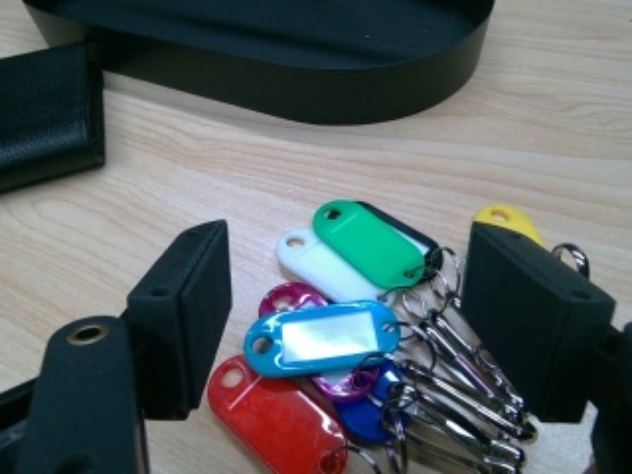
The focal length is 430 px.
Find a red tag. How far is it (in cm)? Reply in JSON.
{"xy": [293, 435], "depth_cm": 11.8}
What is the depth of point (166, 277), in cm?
7.5
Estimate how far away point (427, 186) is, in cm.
17.9
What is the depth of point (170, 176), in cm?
19.1
